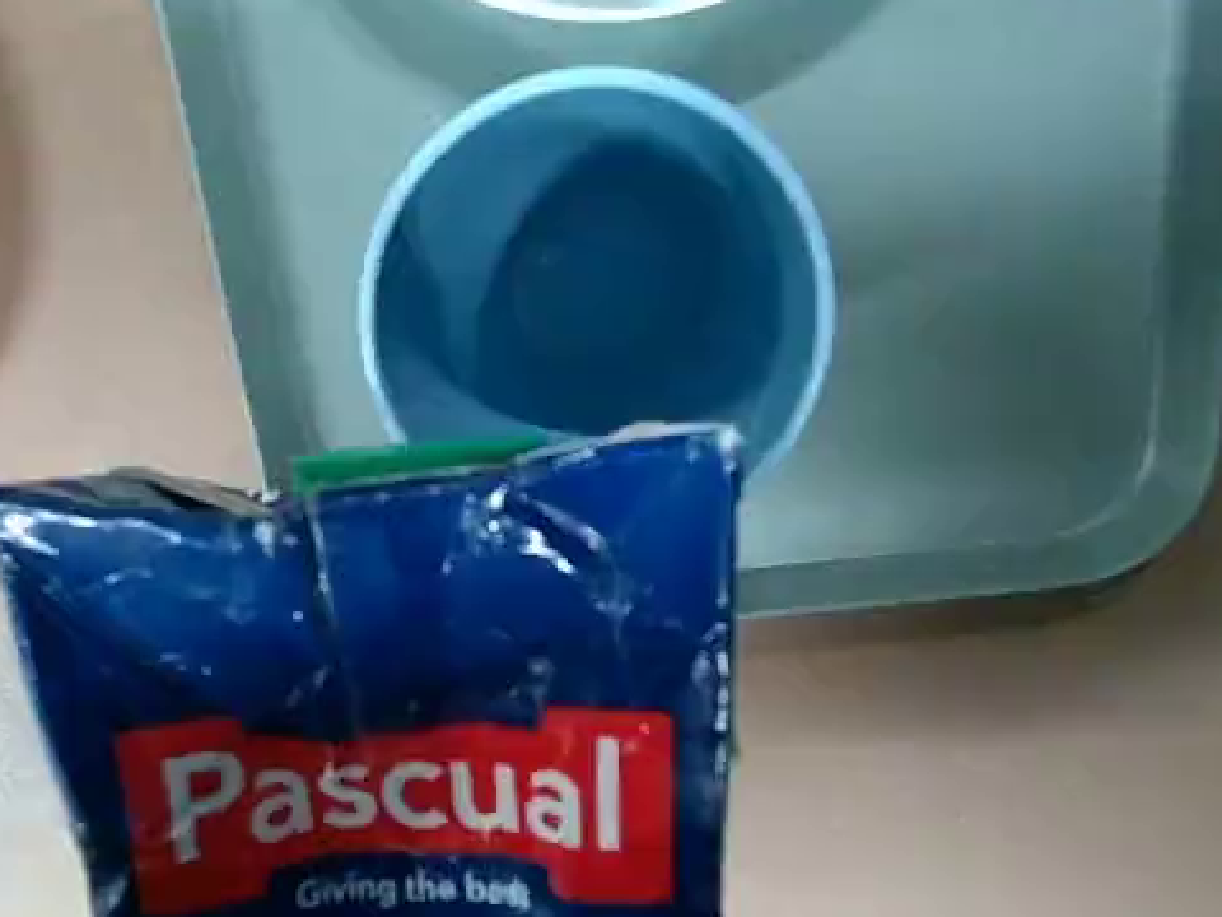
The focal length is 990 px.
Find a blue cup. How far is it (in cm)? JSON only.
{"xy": [594, 263], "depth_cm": 25.1}
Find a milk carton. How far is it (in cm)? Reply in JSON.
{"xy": [390, 808], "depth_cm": 8.6}
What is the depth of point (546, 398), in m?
0.266
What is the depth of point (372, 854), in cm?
8.7
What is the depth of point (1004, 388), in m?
0.258
